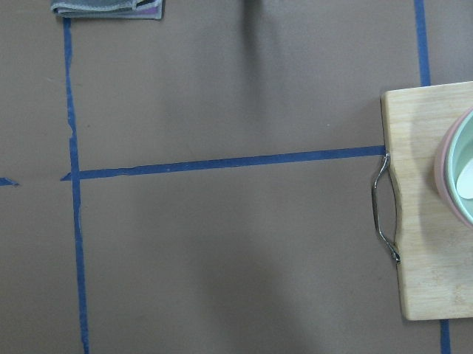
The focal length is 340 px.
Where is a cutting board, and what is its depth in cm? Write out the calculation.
Position in the image: (434, 243)
Opposite edges: (426, 87), (440, 317)
Apparent size = sqrt((440 - 426)^2 + (317 - 87)^2) = 230 px
Real size: about 23.7 cm
Distance from the camera = focal length * real size / apparent size = 340 * 23.7 / 230 = 35.0 cm
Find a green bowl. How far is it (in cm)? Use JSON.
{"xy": [454, 154], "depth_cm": 30.6}
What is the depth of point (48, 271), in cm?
40.8
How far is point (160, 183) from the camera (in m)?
0.395
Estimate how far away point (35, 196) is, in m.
0.411
